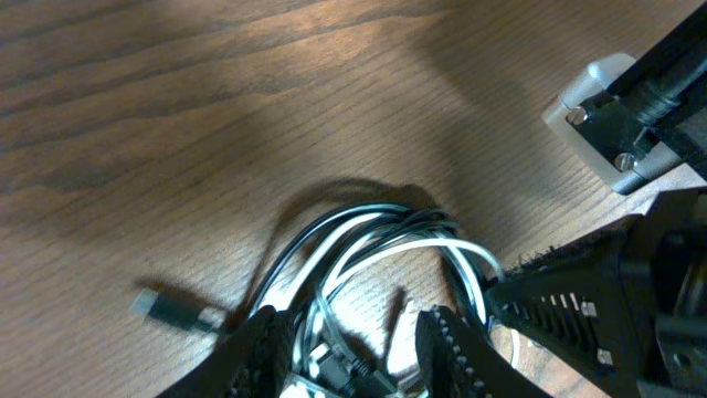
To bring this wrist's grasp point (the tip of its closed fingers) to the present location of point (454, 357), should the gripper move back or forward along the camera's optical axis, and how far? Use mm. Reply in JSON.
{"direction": "back", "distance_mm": 22}

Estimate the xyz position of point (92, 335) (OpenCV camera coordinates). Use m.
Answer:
(-0.108, 0.056, 0.146)

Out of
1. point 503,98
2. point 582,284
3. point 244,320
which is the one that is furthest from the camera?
point 503,98

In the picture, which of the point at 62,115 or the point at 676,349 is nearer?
the point at 676,349

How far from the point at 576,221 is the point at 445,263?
0.099 metres

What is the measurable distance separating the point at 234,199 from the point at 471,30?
0.522 feet

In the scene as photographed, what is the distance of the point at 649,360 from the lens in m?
0.109

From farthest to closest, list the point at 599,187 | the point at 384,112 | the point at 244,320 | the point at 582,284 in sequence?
the point at 599,187
the point at 384,112
the point at 244,320
the point at 582,284

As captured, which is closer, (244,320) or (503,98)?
(244,320)

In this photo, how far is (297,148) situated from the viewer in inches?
6.78

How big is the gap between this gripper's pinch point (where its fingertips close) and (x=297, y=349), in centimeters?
8.1

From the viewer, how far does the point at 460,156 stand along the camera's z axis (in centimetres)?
20.0

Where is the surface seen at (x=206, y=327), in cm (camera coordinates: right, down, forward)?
(-6.7, 5.7, 15.9)

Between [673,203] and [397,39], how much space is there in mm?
141

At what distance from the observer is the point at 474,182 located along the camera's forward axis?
203 mm

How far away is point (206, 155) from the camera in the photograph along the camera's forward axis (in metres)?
0.160

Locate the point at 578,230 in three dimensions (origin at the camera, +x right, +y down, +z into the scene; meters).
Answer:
(0.142, 0.020, 0.228)

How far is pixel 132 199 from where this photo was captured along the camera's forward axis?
15.1 centimetres

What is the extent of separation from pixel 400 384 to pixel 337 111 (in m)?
0.146

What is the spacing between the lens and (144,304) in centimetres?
15.2

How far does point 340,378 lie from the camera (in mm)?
167

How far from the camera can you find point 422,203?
19.3cm

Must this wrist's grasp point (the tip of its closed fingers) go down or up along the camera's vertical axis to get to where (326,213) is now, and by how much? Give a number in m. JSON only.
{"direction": "up", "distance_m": 0.027}

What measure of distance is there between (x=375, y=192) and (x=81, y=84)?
136 mm

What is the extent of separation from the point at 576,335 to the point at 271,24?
187 mm

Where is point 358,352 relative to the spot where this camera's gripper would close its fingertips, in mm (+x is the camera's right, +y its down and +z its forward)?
(2, 44, 87)

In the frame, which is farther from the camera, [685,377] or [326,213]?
[326,213]
